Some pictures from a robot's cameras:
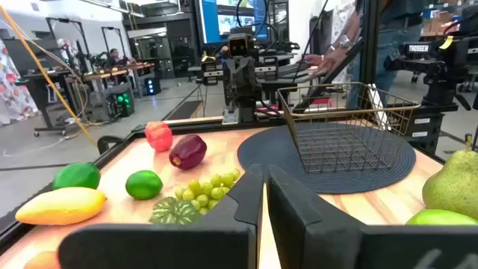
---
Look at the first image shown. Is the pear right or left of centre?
right
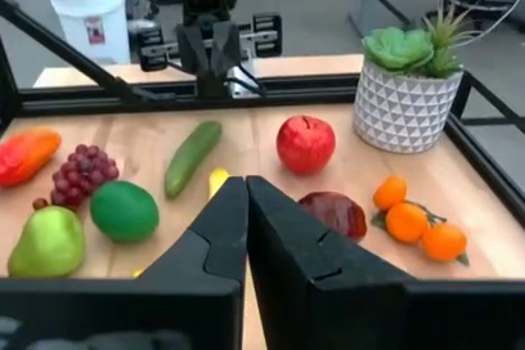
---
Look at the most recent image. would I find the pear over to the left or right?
left
